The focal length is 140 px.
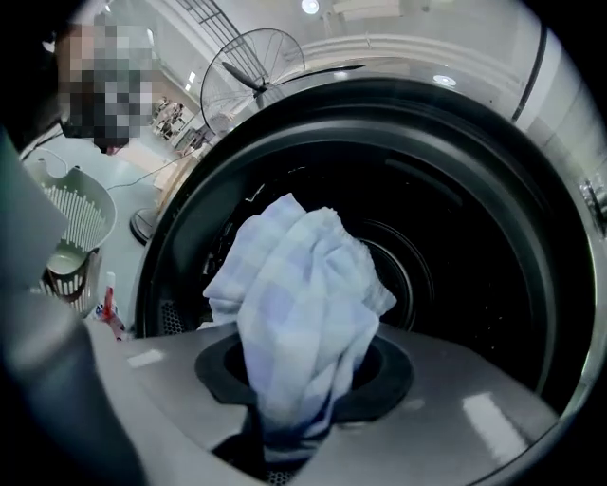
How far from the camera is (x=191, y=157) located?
70.2 centimetres

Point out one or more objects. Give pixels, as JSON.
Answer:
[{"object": "washing machine", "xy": [474, 284]}, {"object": "pale blue checked cloth", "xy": [294, 314]}]

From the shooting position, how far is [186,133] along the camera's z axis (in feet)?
8.359
